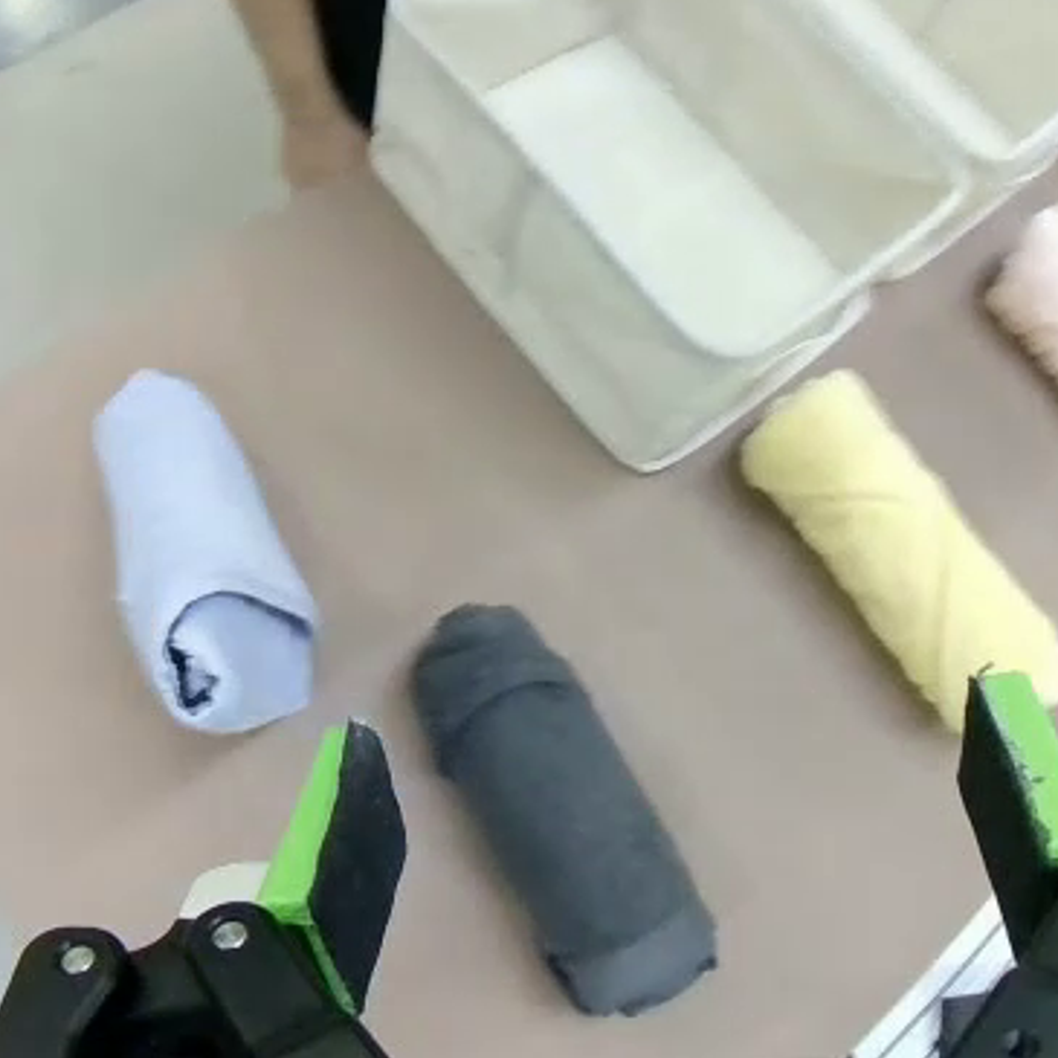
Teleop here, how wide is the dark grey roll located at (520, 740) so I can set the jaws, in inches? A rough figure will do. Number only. 3
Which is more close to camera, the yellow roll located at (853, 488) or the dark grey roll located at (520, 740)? dark grey roll
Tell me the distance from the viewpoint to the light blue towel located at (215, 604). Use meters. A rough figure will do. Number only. 0.36
